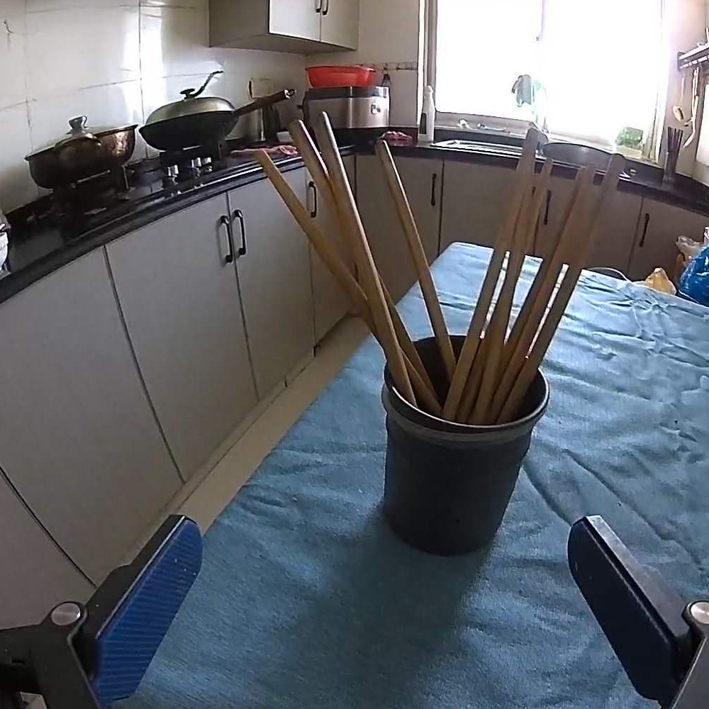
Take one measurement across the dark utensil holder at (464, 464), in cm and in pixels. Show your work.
Real size ≈ 6.9 cm
Edges: (385, 459), (522, 464)
Size in the image = √((522 − 385)² + (464 − 459)²) = 137 px
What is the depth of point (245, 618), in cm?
19.8
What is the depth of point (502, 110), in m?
1.740
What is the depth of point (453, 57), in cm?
165.9
